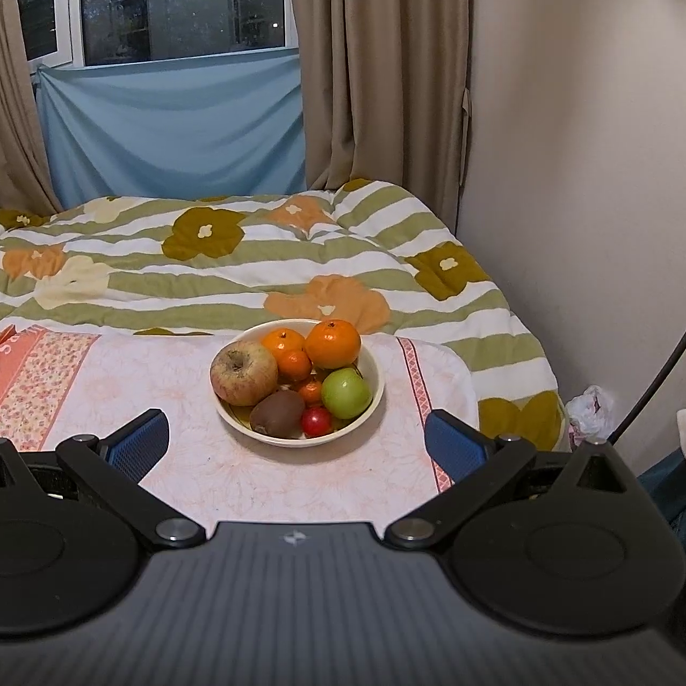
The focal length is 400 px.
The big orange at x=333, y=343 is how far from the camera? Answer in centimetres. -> 41.7cm.
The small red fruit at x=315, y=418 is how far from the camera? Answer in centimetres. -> 40.9cm.
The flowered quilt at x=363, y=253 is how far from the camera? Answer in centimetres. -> 102.3cm.
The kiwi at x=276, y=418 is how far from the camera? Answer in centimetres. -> 39.8cm.
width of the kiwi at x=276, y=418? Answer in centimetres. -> 5.0cm.
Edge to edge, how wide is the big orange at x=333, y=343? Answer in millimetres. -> 59mm.
